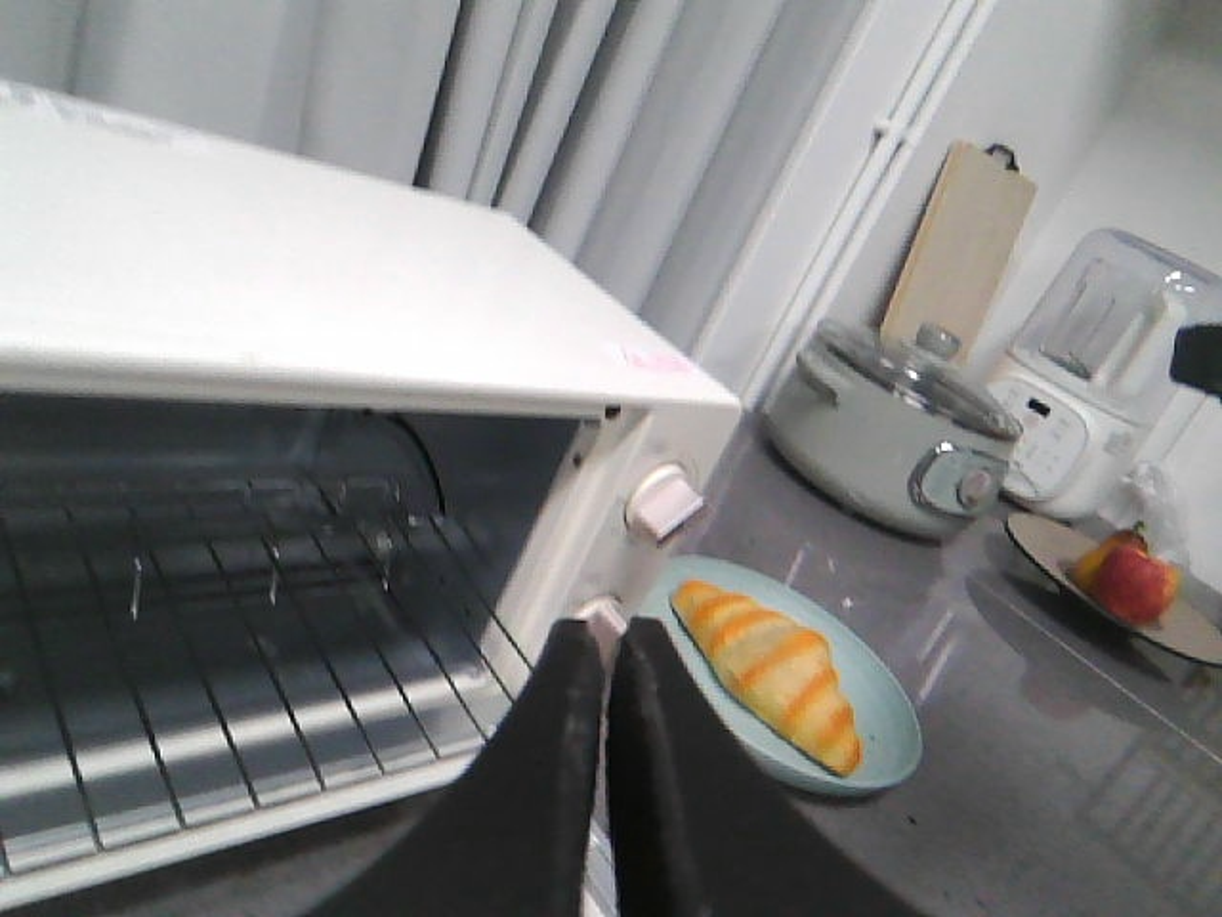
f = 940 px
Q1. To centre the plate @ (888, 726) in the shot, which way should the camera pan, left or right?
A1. Right

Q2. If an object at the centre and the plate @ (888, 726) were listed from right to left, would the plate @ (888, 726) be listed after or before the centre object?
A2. Before

